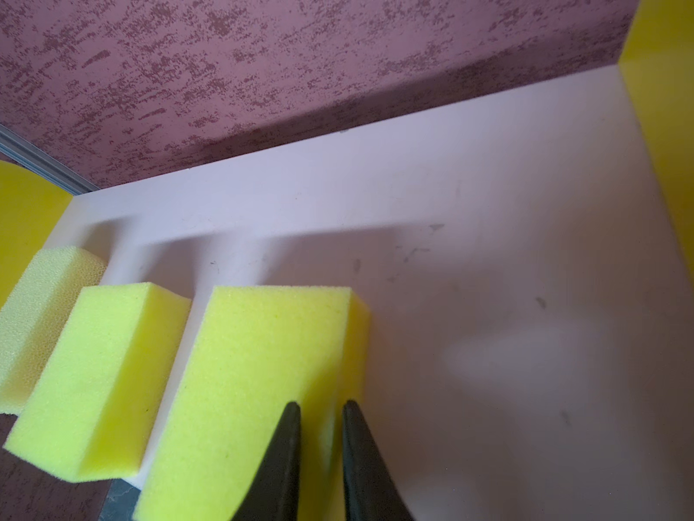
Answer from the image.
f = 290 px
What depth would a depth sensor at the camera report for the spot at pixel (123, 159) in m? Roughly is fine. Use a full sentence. In this image, the depth of the spot at pixel (123, 159) is roughly 0.54 metres.
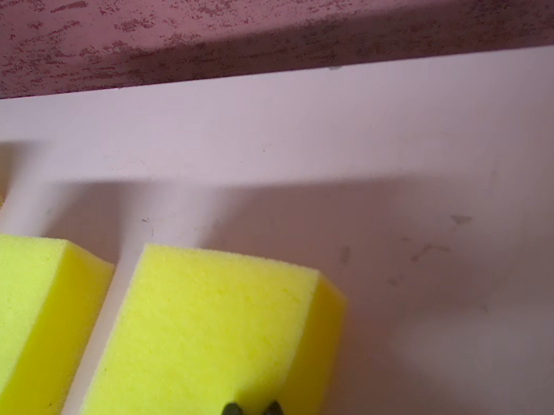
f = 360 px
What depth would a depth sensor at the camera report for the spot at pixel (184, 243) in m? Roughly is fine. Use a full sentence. In this image, the depth of the spot at pixel (184, 243) is roughly 0.16 metres.
